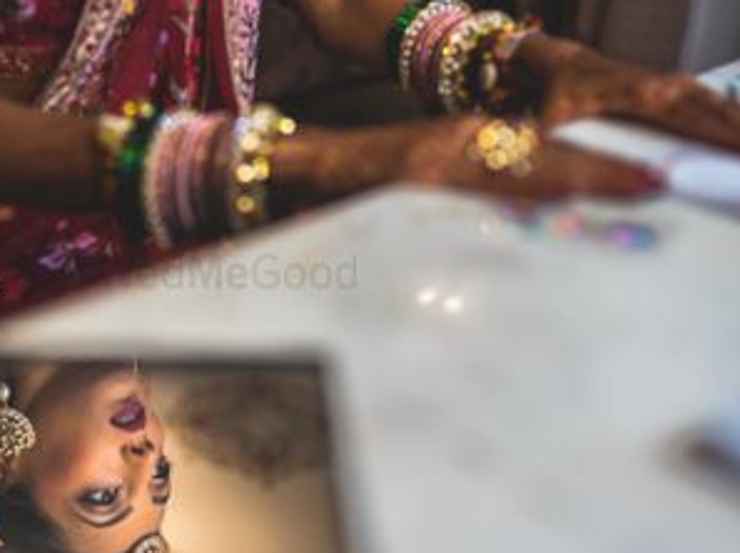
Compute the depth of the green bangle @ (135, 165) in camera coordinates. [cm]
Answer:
79.6 cm.
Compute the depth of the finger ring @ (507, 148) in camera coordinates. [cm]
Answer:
75.8 cm.
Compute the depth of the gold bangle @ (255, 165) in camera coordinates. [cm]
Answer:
78.2 cm.
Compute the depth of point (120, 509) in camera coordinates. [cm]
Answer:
74.4 cm.
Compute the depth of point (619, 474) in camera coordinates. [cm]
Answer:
55.7 cm.
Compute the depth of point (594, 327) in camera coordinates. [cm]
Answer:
63.0 cm.
